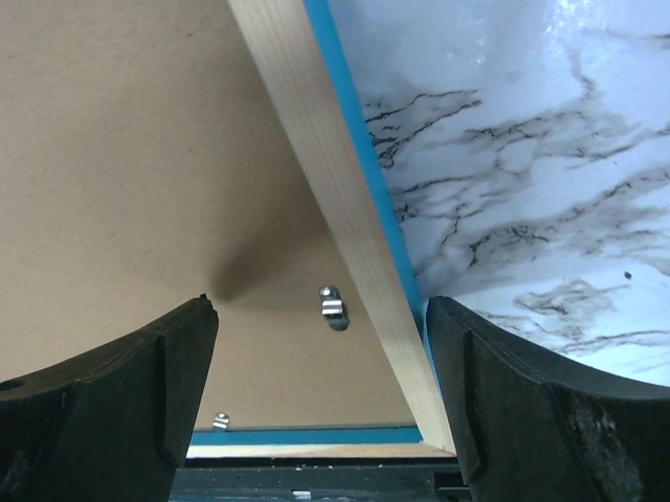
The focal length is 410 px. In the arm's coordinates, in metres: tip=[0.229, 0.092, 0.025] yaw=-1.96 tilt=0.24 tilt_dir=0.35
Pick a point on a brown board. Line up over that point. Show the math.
Brown board: pixel (154, 190)
Spot straight below the gripper: (324, 292)
Error right in the image ≈ -0.056 m
Error up in the image ≈ 0.041 m
Image right, in the arm's axes = (cos(yaw), sin(yaw)) = (cos(-1.96), sin(-1.96)) = (-0.379, -0.925)
Image up, in the arm's axes = (-sin(yaw), cos(yaw)) = (0.925, -0.379)
Move = error right × image right + error up × image up = -0.056 × (-0.379, -0.925) + 0.041 × (0.925, -0.379) = (0.059, 0.036) m
Goal = tip + move = (0.229, 0.092) + (0.059, 0.036) = (0.288, 0.128) m
Distance to move = √(0.059² + 0.036²) = 0.069 m
Already lined up (within 0.02 m)? 0.069 ≥ 0.02, so no
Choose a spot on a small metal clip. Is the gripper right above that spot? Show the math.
Small metal clip: pixel (333, 309)
Spot straight below the gripper: (324, 292)
Error right in the image ≈ 0.003 m
Error up in the image ≈ -0.010 m
Image right, in the arm's axes = (cos(yaw), sin(yaw)) = (cos(-1.96), sin(-1.96)) = (-0.379, -0.925)
Image up, in the arm's axes = (-sin(yaw), cos(yaw)) = (0.925, -0.379)
Move = error right × image right + error up × image up = 0.003 × (-0.379, -0.925) + (-0.010) × (0.925, -0.379) = (-0.010, 0.001) m
Goal = tip + move = (0.229, 0.092) + (-0.010, 0.001) = (0.219, 0.093) m
Distance to move = √((-0.010)² + 0.001²) = 0.010 m
Lined up (within 0.02 m)? 0.010 < 0.02, so yes
